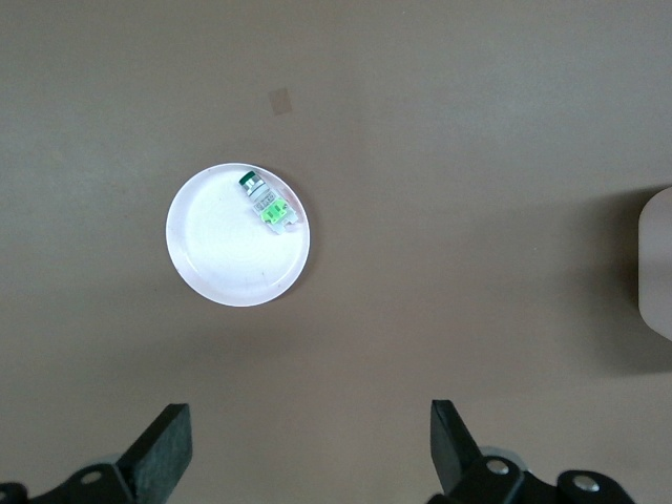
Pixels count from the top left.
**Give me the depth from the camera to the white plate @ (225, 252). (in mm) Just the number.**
542

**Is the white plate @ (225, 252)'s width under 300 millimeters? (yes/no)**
yes

